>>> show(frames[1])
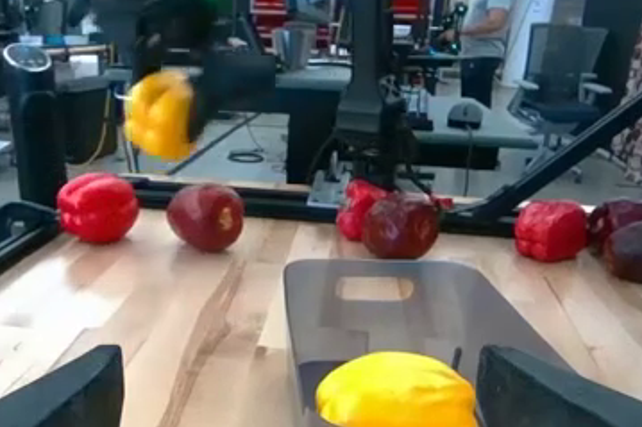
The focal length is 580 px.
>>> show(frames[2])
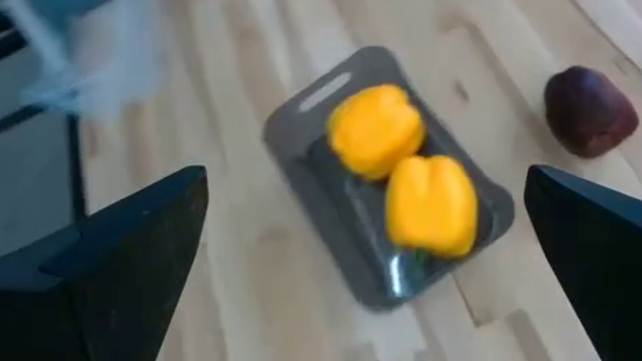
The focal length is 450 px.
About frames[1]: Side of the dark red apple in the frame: left.
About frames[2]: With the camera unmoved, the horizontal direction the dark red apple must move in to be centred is left.
